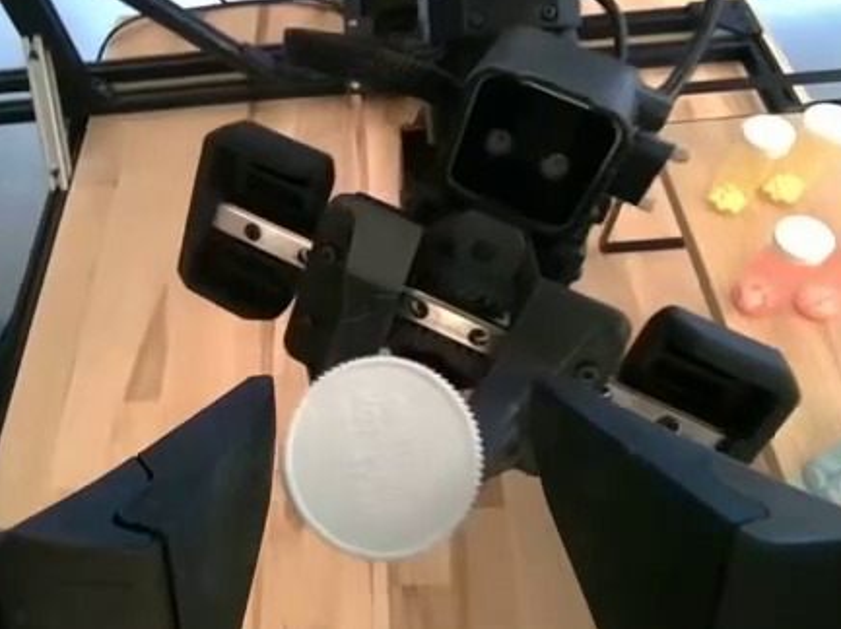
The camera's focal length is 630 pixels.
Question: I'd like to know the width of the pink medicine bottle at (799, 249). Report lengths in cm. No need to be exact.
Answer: 3 cm

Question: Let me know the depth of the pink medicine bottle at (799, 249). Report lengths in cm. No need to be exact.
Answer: 31 cm

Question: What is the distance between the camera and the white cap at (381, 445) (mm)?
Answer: 93 mm

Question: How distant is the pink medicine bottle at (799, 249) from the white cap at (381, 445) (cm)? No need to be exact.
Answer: 31 cm

